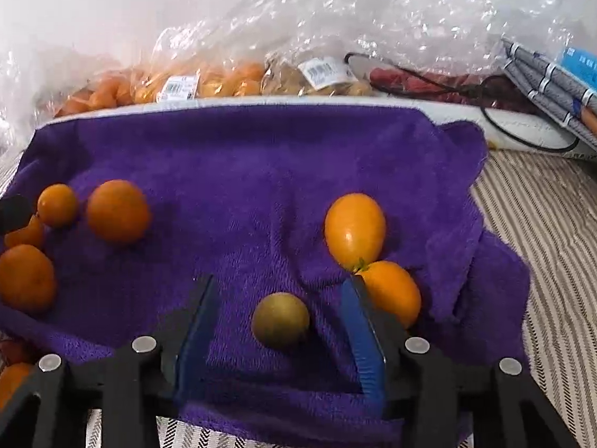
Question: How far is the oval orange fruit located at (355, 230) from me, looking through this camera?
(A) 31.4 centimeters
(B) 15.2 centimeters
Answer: B

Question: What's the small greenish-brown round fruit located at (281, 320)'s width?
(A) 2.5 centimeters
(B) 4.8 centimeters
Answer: A

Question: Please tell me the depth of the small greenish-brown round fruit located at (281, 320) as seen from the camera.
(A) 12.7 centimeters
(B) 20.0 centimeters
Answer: A

